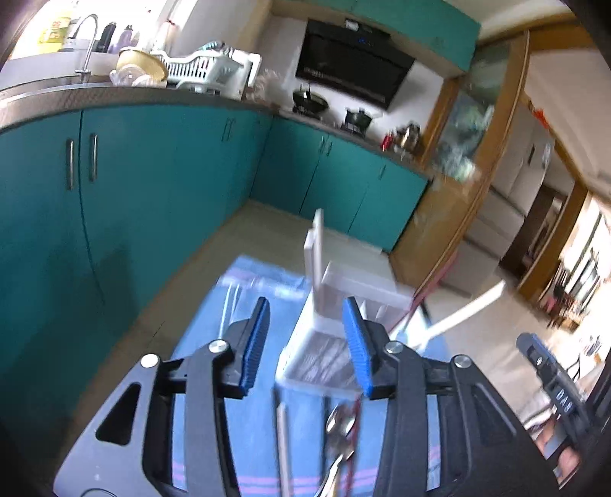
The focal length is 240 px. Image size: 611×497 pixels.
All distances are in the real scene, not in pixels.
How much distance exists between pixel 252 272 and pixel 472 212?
124.9 centimetres

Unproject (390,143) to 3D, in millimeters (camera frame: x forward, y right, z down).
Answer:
(1937, 792, -913)

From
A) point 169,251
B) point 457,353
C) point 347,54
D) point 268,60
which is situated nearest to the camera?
point 169,251

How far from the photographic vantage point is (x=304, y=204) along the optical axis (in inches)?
72.65

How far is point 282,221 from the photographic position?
1.802 meters

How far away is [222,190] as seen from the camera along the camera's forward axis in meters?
1.181

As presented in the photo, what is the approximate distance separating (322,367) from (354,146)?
1.603 meters

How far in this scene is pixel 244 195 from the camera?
1.674m

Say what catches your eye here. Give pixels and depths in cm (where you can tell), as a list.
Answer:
- pale chopstick [285,440]: 21.7 cm
- white utensil box [344,291]: 27.6 cm
- sink tap [88,53]
- blue cloth [206,333]: 31.8 cm
- white dish rack [199,69]: 66.7 cm

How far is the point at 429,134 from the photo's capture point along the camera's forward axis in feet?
6.025

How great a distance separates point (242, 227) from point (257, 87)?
38.09 inches

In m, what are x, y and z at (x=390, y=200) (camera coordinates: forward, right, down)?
(1.751, 0.670, -0.328)

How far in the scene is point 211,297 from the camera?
14.90 inches

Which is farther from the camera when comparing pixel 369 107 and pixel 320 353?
pixel 369 107

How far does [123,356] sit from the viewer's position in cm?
54.9

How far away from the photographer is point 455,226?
117.6 cm

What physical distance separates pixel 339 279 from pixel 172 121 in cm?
62.0

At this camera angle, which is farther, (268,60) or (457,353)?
(268,60)
